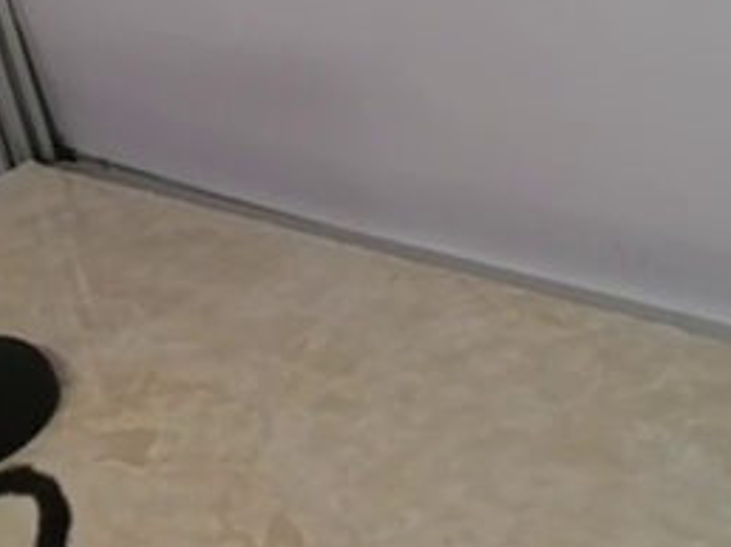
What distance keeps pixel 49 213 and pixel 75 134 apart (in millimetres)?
131

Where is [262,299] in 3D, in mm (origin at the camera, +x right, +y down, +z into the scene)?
(-55, 14, 771)

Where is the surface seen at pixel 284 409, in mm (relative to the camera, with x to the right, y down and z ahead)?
(-38, 64, 677)

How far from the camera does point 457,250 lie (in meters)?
0.811

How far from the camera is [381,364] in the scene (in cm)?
69.8

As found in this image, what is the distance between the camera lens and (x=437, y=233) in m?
0.815

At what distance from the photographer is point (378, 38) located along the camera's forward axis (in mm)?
767

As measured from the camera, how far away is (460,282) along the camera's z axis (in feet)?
2.451

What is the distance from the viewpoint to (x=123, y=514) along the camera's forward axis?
63.0cm

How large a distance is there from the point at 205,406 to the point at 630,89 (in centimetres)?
25.1

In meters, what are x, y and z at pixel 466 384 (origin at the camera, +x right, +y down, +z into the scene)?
(0.046, 0.051, 0.670)

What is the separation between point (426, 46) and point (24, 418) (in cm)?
27.9

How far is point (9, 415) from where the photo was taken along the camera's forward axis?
2.293 feet

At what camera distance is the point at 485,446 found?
2.055ft

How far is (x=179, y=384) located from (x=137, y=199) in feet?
0.743

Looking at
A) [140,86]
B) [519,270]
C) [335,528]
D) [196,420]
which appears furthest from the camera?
[140,86]

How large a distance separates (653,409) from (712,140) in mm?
127

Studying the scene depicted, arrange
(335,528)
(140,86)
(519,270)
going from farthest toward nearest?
(140,86), (519,270), (335,528)

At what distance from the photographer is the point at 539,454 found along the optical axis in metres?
0.616

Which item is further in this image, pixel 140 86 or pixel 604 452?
pixel 140 86

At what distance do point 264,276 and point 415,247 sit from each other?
9.1 centimetres

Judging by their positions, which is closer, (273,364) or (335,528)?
(335,528)

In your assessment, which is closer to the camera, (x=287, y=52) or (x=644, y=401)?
(x=644, y=401)
